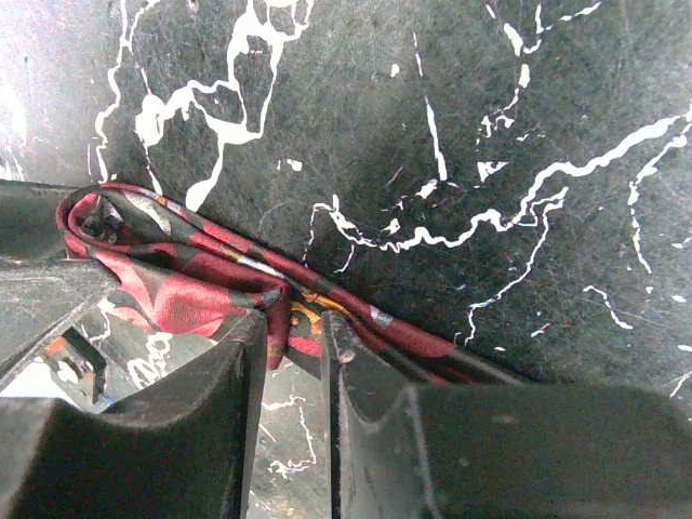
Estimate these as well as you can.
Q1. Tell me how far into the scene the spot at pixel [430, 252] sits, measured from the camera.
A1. 12.3 centimetres.

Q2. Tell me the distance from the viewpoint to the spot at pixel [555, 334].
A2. 11.7 centimetres.

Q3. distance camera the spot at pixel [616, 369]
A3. 11.3 centimetres.

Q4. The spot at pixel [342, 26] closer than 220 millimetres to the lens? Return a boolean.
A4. True

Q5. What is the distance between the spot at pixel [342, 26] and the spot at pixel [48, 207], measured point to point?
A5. 13.8 centimetres.

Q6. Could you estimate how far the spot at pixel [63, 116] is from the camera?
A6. 17.4 centimetres.

